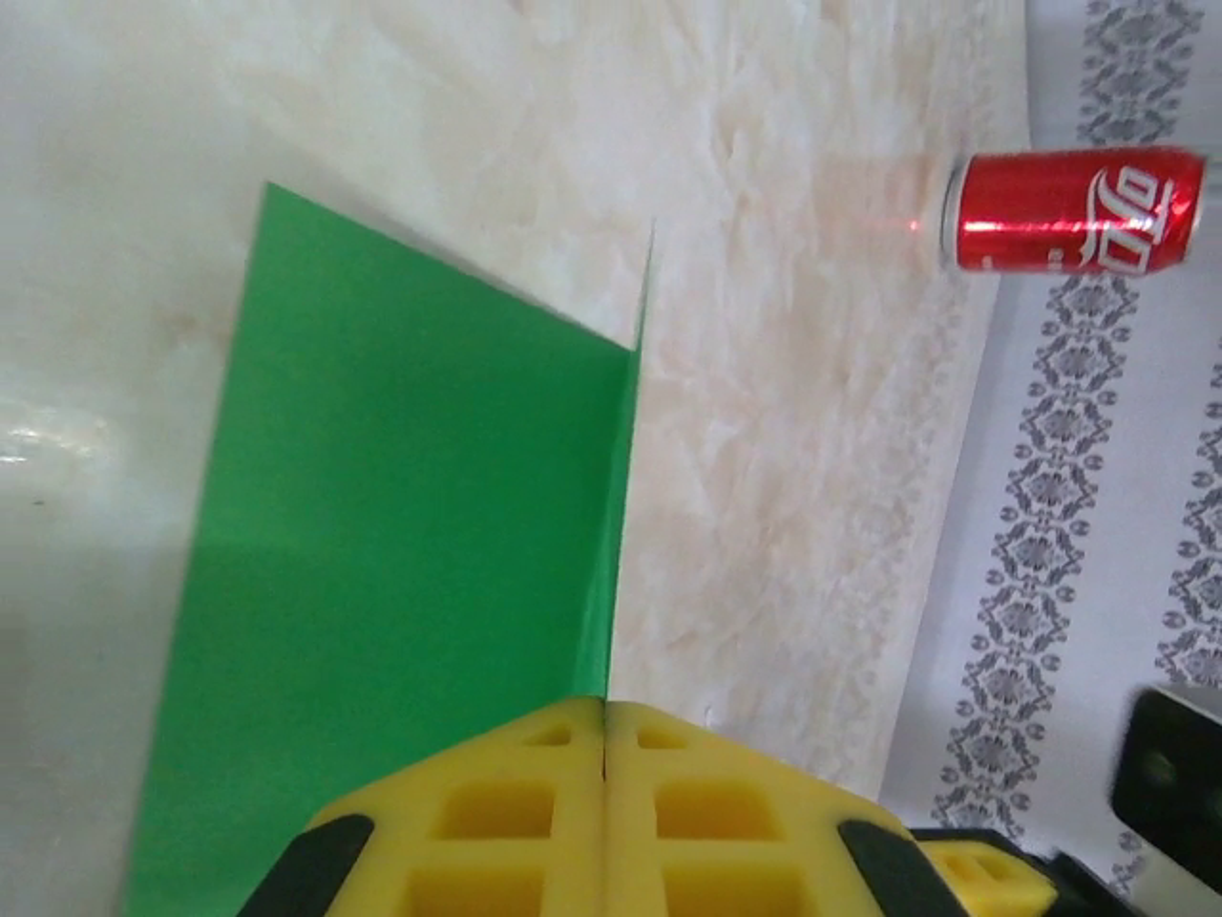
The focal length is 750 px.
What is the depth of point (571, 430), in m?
0.161
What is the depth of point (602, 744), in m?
0.078
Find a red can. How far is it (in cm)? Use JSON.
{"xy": [1083, 211], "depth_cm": 38.1}
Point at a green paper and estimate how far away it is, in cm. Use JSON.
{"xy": [401, 587], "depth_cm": 12.8}
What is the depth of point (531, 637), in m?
0.162
